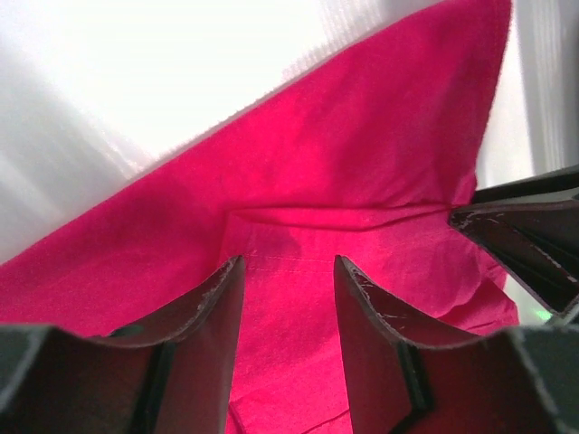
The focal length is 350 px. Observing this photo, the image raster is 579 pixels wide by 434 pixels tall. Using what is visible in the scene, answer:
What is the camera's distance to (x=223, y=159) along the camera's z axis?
0.146 metres

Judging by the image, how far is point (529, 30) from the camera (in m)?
0.226

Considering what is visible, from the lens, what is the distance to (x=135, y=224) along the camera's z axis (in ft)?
0.443

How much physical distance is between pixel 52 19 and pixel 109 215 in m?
0.066

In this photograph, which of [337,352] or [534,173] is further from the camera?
[534,173]

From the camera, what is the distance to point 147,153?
13.3 cm

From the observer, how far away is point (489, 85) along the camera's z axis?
19.7 centimetres

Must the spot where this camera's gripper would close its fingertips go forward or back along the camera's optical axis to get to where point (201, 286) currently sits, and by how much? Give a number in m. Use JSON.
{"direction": "back", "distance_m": 0.044}

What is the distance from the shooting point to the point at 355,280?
10.9 cm

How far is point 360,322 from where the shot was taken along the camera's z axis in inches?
3.62

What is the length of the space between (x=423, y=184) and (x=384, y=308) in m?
0.134

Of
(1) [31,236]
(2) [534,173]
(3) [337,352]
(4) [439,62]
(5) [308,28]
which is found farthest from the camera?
(2) [534,173]

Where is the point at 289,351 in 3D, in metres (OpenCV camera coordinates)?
(-0.002, 0.070, 0.182)

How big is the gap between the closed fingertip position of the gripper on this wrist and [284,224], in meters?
0.023

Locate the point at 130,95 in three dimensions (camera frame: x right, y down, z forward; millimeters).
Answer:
(-59, -44, 125)

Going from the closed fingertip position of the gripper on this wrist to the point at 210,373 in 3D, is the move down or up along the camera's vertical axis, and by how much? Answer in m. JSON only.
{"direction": "down", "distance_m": 0.022}

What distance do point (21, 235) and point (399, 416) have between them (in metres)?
0.132

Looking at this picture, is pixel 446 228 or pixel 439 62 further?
pixel 446 228

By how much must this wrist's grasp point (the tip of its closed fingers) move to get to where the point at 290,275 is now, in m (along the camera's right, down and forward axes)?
(0.000, 0.011, 0.025)

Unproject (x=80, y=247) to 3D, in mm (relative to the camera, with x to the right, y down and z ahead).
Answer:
(-78, 11, 127)

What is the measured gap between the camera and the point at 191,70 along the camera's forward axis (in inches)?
5.22

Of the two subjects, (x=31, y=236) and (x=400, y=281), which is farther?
(x=400, y=281)

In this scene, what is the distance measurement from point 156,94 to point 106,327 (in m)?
0.095

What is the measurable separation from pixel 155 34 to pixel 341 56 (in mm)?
80

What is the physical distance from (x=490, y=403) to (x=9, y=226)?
0.475ft

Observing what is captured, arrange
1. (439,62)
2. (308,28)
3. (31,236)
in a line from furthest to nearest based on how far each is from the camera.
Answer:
(439,62), (308,28), (31,236)

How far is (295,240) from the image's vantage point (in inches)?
6.68
